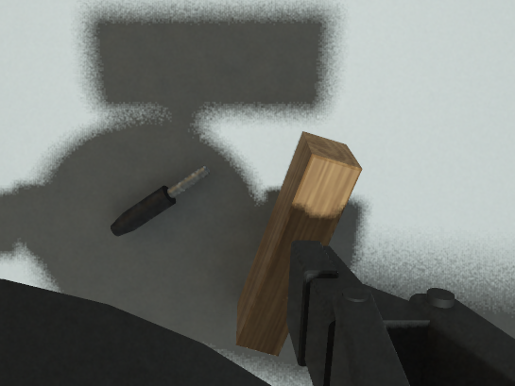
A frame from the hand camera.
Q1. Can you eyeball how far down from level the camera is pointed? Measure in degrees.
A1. about 67°

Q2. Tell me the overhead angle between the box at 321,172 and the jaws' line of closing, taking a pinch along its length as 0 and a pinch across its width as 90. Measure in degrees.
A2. about 74°

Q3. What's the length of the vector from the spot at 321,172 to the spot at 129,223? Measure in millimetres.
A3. about 75 mm

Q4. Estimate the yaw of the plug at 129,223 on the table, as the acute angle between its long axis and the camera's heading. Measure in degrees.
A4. about 58°

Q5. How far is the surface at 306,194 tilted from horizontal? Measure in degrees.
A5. about 0°

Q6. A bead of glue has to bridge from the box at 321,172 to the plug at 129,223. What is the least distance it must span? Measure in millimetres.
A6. about 27 mm

